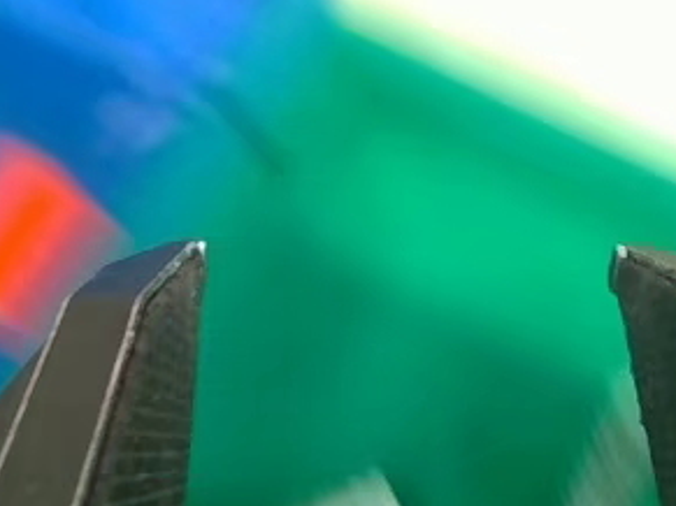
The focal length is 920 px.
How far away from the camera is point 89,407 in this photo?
6.7 cm

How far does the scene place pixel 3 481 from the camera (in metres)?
0.06

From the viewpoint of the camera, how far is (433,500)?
0.20m

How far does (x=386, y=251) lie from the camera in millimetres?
202

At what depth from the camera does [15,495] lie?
0.06 metres
